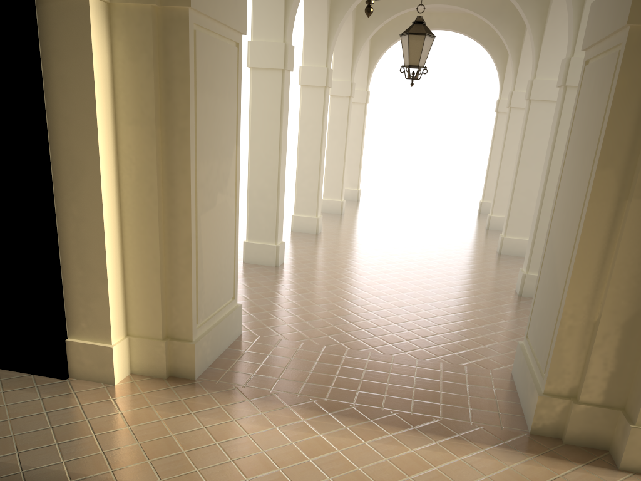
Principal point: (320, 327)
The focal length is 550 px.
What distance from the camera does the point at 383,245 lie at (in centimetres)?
1367

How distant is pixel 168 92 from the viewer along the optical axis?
506 cm

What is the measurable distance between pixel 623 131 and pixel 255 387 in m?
4.13

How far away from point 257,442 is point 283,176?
691cm

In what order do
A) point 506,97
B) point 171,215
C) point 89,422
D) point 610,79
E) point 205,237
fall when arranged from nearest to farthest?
1. point 610,79
2. point 89,422
3. point 171,215
4. point 205,237
5. point 506,97

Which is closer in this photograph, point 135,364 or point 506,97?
point 135,364

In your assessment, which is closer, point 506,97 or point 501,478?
point 501,478

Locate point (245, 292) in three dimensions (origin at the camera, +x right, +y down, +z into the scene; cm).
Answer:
(-125, -58, 910)

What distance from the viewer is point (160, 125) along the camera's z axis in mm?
5182

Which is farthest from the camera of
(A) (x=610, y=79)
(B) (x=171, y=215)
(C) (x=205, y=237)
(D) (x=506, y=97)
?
(D) (x=506, y=97)

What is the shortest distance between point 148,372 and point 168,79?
296cm

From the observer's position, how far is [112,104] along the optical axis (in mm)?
5078

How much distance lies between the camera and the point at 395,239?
571 inches

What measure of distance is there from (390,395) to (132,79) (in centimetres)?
400

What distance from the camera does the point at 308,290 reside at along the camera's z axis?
950cm

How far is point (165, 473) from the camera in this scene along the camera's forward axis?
14.4ft

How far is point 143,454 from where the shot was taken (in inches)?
181

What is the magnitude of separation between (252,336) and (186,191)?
245cm

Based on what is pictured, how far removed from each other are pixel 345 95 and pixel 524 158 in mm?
6414

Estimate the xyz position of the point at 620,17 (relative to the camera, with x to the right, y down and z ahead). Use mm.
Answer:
(2377, -2460, 4341)

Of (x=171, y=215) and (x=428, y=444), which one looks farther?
(x=171, y=215)

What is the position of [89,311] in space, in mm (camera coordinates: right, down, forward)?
(-2334, -166, 5547)

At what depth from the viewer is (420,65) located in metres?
7.63
